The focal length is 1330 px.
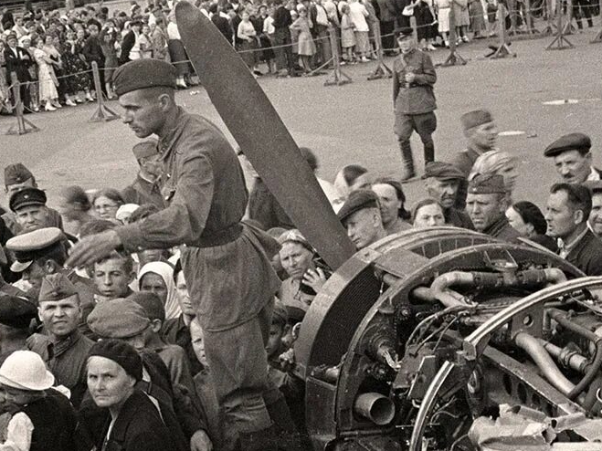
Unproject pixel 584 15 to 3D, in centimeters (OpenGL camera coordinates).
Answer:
(694, 514, -3337)

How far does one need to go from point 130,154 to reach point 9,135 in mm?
5252

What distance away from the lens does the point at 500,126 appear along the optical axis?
19.7 m

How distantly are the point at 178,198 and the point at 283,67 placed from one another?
25.8m

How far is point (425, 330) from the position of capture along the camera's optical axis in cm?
610

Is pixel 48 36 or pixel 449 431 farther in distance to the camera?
pixel 48 36

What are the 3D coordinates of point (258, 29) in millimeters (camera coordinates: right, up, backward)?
(-1049, 4767, -32515)

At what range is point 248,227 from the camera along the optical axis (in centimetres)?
666

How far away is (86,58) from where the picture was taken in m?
30.9

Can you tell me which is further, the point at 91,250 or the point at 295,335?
the point at 295,335

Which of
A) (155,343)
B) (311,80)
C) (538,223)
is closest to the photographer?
(155,343)

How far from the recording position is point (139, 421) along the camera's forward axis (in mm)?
5739

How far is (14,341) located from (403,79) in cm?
1083

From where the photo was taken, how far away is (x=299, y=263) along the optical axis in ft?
27.7

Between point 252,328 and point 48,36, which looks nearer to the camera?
point 252,328

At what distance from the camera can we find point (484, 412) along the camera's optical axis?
5.53 meters

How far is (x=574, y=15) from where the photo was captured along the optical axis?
33.4 meters

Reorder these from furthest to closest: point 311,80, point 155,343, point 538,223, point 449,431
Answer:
1. point 311,80
2. point 538,223
3. point 155,343
4. point 449,431

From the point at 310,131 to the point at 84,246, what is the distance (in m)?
15.7

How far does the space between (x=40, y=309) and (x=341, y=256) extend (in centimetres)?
164

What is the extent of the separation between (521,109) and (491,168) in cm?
1246

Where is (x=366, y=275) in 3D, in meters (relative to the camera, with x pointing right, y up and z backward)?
(0.32, -0.24, -6.48)

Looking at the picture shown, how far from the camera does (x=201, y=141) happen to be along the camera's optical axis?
6.26m
